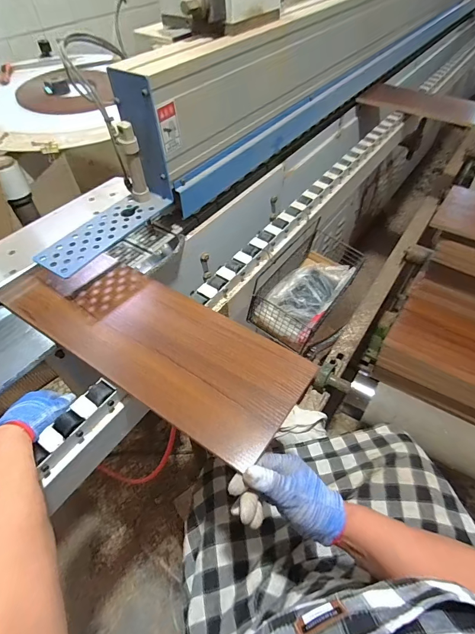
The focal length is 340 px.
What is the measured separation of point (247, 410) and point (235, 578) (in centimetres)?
27.1

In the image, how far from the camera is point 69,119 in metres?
1.045

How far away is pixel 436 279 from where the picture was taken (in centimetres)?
72.9

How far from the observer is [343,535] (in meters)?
0.351

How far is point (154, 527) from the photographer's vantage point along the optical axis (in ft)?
3.667

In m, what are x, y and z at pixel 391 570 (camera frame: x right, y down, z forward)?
(0.160, 0.264, 0.328)

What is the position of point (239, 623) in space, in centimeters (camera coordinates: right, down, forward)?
(0.3, 40.1, 41.4)

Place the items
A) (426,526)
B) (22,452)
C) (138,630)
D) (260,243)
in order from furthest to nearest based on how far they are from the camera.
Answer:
(138,630) → (260,243) → (426,526) → (22,452)

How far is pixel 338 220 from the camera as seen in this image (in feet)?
4.823

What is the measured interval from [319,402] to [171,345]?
42.8 centimetres

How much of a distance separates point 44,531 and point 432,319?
0.724m

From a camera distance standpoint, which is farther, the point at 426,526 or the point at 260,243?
the point at 260,243

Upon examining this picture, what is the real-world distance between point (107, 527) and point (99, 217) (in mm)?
1064

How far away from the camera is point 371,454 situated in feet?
1.927

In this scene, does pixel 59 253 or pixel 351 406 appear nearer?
pixel 59 253

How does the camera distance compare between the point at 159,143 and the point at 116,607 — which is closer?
the point at 159,143

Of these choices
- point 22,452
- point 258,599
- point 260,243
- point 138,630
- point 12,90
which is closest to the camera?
point 22,452

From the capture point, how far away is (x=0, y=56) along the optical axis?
186.6 cm

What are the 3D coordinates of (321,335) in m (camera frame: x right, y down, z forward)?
(0.417, 0.098, 1.662)

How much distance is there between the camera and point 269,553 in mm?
460

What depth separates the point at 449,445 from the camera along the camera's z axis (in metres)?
0.616

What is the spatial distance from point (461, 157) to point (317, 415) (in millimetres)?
1550

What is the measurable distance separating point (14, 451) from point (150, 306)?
24.8cm
